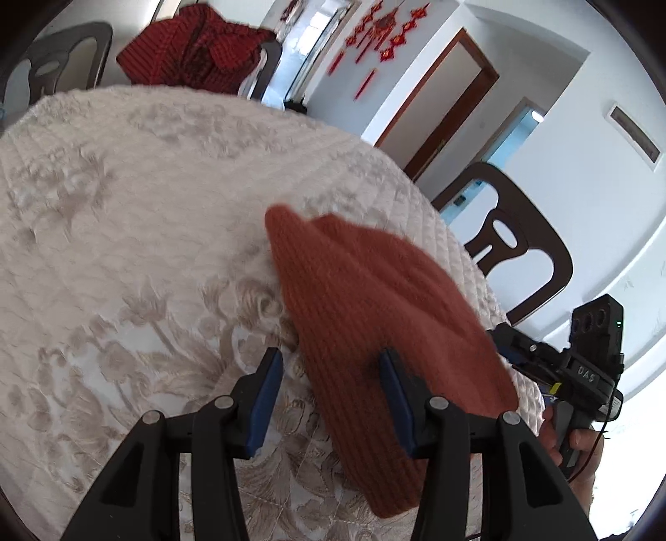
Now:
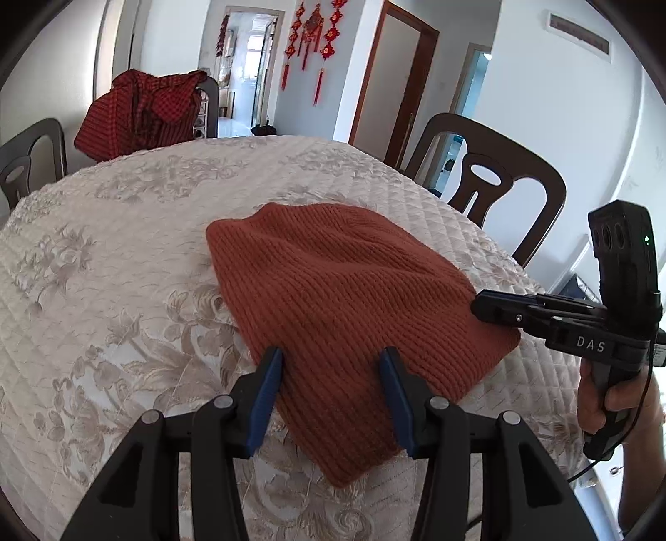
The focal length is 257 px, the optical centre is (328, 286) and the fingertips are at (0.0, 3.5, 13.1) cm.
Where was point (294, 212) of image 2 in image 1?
[355, 231]
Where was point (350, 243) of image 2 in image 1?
[403, 284]
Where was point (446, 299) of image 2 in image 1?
[466, 360]
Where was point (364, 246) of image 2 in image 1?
[416, 293]
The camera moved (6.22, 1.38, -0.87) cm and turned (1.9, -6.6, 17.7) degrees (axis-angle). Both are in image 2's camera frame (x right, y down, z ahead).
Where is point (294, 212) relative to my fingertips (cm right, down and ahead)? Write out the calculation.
In image 1: (355, 231)
Lens distortion: small
Without the rotation = (355, 231) rotated by (-1.9, 6.6, -17.7) degrees = (368, 229)
Shift in x = 368 - 294 = 74 px
Pixels from centre = 368 - 328 = 40 px
Depth = (focal length * move right - pixels from centre * move ahead) / shift = (257 * 6.22 - 40 * (-0.87)) / 74 = (1598.54 - (-34.8)) / 74 = 1633.34 / 74 = 22.1 cm
Right of the camera ~ -3.1 cm
Down from the camera ~ -6.6 cm
Offset = (right, down, depth) - fingertips = (-3.1, -6.6, 22.1) - (0.0, 3.5, 13.1) = (-3.1, -10.1, 9.0) cm
Between the fingers? no
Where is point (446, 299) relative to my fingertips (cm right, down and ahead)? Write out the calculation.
In image 1: (466, 360)
Lens distortion: too large to triangulate
Depth by eye ~ 15.9 cm
Right of the camera ~ 7.8 cm
Down from the camera ~ 0.9 cm
Offset = (right, down, depth) - fingertips = (7.8, 0.9, 15.9) - (0.0, 3.5, 13.1) = (7.8, -2.6, 2.8) cm
Between the fingers? no
